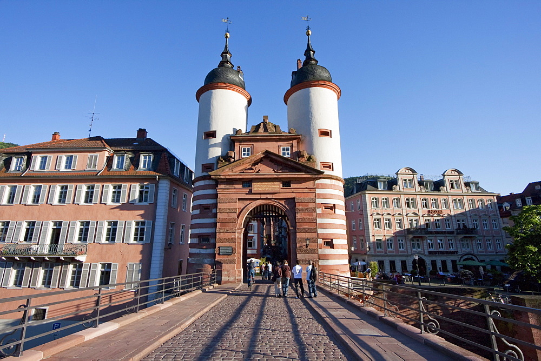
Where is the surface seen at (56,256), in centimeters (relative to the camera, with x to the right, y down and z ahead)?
(-1634, 580, 2169)

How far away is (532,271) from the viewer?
25.1 m

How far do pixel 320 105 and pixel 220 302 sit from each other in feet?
59.8

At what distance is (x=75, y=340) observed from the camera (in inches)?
240

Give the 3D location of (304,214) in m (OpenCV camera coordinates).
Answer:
(2.50, 2.46, 20.70)

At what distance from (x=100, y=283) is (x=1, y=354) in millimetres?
18121

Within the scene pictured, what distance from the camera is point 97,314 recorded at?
24.5ft

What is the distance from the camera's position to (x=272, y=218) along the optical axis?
89.9ft

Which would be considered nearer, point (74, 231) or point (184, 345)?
point (184, 345)

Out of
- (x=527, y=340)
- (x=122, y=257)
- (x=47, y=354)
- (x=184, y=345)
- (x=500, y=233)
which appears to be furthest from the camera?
(x=500, y=233)

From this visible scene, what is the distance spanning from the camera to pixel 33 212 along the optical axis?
77.8 feet

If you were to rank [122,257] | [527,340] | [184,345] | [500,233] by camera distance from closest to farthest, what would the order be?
[184,345], [527,340], [122,257], [500,233]

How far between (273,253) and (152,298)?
4475cm

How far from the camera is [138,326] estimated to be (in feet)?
26.1

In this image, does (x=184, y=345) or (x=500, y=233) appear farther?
(x=500, y=233)

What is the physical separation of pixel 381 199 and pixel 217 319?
3624 cm

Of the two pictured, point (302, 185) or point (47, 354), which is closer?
point (47, 354)

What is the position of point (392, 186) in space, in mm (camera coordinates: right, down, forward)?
(17906, 913, 41688)

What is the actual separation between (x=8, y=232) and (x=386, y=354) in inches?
1163

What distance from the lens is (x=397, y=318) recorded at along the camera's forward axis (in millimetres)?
9219

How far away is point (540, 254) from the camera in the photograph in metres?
25.1

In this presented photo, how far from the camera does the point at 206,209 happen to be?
22297mm

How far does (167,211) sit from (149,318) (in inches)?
612
